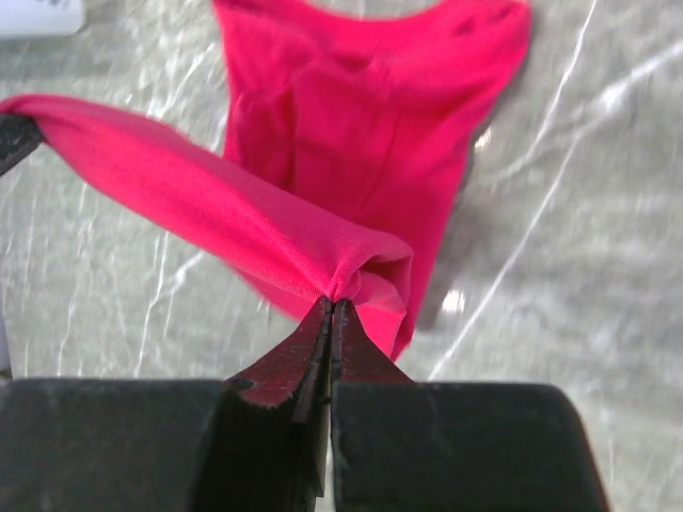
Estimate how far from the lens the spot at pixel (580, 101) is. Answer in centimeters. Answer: 23.5 centimeters
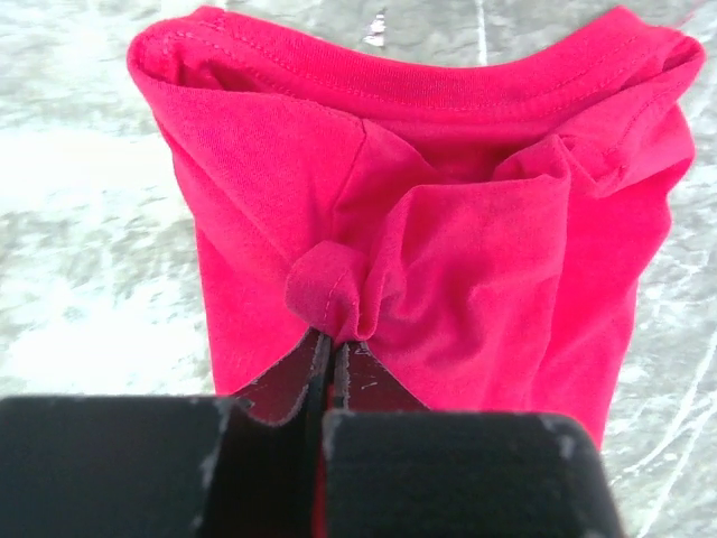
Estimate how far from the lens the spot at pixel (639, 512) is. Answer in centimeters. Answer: 28.0 centimeters
